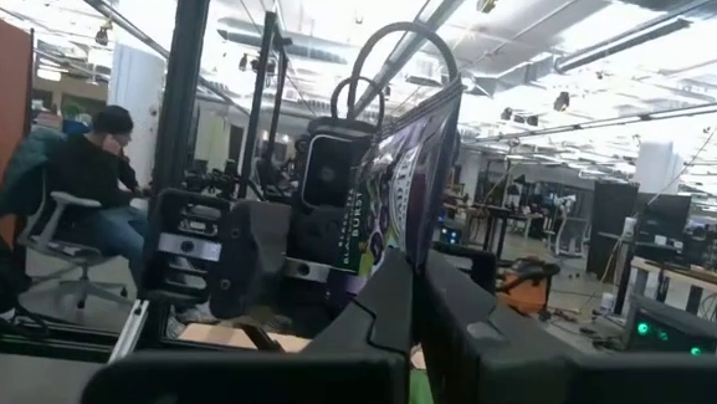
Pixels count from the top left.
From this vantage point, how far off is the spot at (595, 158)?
5.13 meters
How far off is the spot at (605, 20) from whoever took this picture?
3.98 meters
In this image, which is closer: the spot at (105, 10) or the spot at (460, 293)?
the spot at (460, 293)
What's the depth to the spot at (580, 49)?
4.45 meters
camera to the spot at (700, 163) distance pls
4.52 meters
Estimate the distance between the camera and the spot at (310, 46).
4.67 meters
